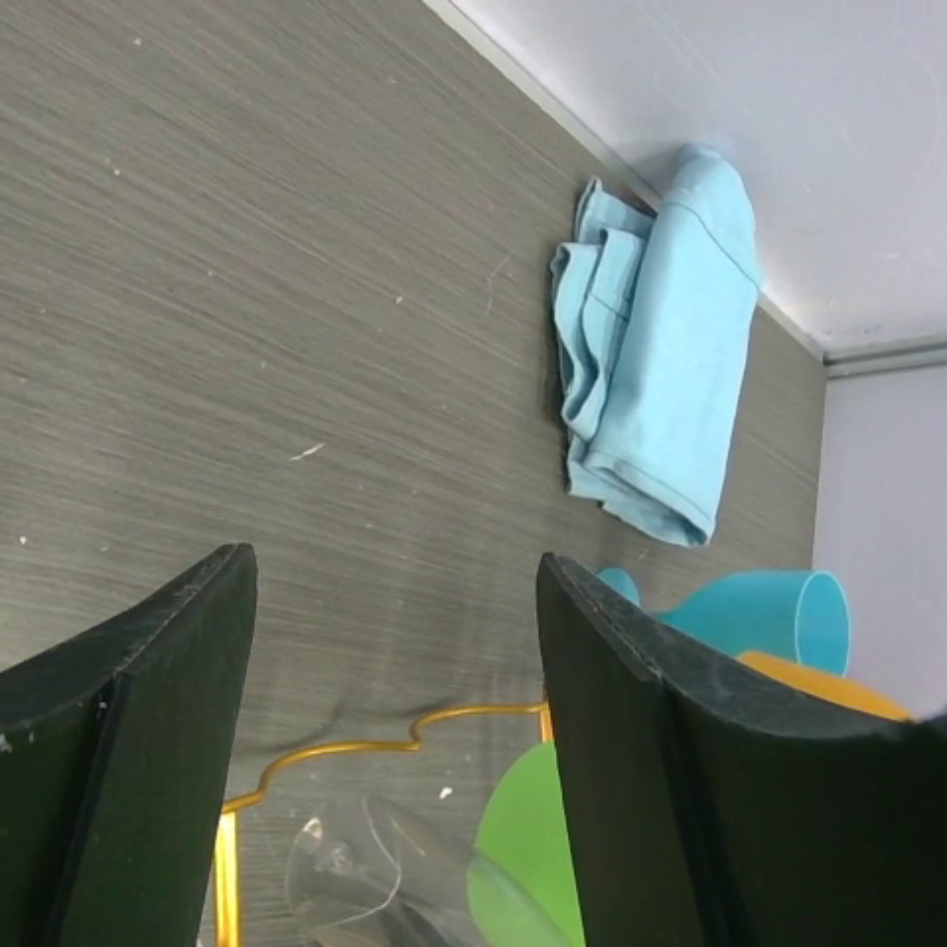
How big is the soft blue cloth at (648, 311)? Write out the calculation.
Real size ≈ 28.0 cm
Edge pixels: (612, 512), (673, 180)
Size in pixels = √((673 − 612)² + (512 − 180)²) = 338 px
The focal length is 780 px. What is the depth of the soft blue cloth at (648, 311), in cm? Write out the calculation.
Distance = focal length × real size ÷ size in pixels = 780 × 28.0 ÷ 338 = 64.6 cm
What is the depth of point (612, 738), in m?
0.095
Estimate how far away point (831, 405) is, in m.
0.946
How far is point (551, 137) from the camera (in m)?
0.608
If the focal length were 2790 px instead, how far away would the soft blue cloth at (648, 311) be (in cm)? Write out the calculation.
Distance = focal length × real size ÷ size in pixels = 2790 × 28.0 ÷ 338 = 231.1 cm
